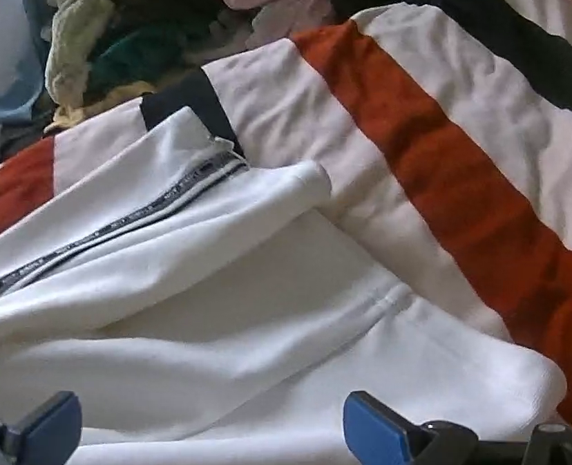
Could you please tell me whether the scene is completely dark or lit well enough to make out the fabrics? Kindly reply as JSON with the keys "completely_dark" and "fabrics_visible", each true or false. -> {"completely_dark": false, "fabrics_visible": true}
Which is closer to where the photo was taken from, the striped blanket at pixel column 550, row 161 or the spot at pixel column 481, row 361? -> Going with the spot at pixel column 481, row 361.
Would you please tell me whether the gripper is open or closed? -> It is open.
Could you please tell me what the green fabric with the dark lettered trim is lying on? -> That fabric is white, not green; it's on striped cloth.
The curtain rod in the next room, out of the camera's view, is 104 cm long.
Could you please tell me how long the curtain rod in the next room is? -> The curtain rod in the next room is 104 cm long.
